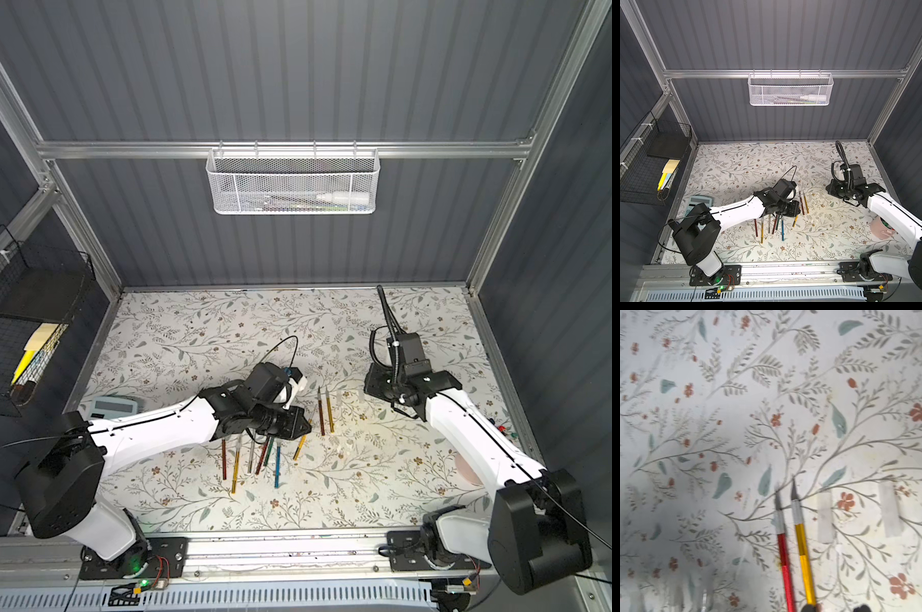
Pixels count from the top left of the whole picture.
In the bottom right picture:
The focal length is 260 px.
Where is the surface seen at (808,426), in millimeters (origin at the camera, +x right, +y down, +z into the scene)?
(36, -30, 245)

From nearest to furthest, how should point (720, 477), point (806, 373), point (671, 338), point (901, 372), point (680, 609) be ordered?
point (901, 372), point (806, 373), point (720, 477), point (680, 609), point (671, 338)

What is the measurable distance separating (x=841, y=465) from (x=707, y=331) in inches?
9.20

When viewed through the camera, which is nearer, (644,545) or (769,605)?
(769,605)

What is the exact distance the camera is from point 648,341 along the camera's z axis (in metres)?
0.426

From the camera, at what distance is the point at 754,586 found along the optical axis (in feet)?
0.897

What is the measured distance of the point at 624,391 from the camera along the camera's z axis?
1.500 feet

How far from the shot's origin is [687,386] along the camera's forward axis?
0.364 metres

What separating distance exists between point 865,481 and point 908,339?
0.111m

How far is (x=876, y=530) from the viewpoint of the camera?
7.70 inches

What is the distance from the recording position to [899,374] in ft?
0.633

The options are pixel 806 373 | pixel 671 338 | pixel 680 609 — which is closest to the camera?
pixel 806 373

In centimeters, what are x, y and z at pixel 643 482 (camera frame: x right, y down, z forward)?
(-16.3, 2.8, 41.1)

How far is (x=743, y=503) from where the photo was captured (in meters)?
0.291

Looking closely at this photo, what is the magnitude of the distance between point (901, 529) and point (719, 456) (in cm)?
21.3

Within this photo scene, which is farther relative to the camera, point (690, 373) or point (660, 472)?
point (660, 472)

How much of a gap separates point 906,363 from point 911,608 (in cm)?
17.8

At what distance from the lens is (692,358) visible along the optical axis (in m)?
0.361

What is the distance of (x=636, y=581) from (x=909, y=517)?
0.375 meters

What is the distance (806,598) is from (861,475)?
11.7 cm

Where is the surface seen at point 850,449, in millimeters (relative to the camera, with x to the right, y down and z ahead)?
(68, -9, 216)

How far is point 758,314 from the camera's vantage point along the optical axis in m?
0.296
